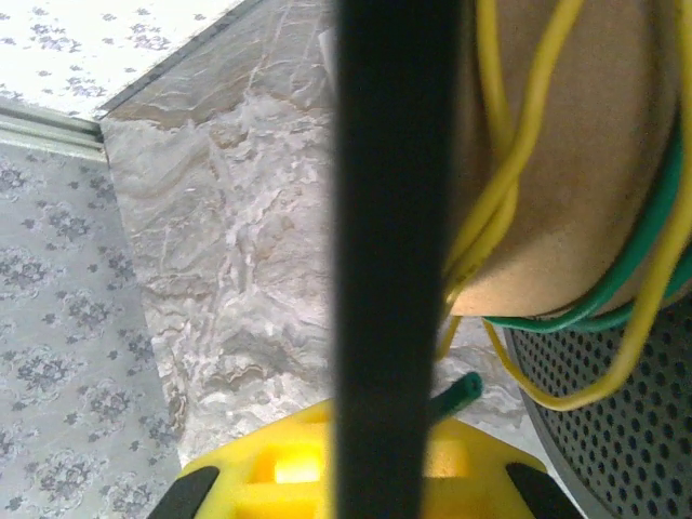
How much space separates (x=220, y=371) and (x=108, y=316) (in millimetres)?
192

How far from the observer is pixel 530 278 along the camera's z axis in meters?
0.073

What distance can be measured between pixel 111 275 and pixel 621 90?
626mm

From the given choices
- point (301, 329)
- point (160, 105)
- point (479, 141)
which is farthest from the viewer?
point (160, 105)

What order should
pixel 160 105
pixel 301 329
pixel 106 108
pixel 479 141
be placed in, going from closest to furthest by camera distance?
pixel 479 141 → pixel 301 329 → pixel 160 105 → pixel 106 108

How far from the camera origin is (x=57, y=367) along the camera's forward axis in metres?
0.476

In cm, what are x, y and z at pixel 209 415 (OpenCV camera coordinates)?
(-16.2, 17.8, 48.2)

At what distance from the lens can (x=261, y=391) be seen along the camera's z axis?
449 millimetres

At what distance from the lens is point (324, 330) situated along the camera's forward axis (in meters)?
0.411

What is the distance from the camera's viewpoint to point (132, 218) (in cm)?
52.8

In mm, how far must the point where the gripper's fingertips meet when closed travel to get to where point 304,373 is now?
345

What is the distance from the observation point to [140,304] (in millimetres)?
593

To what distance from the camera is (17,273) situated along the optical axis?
1.544 ft

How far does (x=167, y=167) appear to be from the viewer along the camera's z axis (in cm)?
49.9

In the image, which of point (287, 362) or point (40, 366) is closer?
point (287, 362)

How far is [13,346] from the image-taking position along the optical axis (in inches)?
17.57

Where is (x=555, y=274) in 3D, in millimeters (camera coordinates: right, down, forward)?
(35, 2, 72)

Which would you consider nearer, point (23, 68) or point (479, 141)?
point (479, 141)

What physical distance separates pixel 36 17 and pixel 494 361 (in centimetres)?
51.9

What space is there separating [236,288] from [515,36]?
43.1 centimetres

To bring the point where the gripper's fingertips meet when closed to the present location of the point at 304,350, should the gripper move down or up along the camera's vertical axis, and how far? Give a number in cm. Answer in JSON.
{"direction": "down", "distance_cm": 5.5}

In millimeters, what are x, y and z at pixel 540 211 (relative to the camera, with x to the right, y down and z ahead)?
(29, -8, 65)

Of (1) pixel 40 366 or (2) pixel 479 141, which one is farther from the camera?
(1) pixel 40 366

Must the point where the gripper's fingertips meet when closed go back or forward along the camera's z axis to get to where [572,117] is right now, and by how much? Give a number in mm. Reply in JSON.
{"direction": "back", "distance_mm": 32}

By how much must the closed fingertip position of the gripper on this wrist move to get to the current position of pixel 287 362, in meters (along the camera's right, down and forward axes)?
(-0.067, 0.070, 0.340)

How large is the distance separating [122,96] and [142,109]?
1.62 inches

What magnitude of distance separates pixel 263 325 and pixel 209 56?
301mm
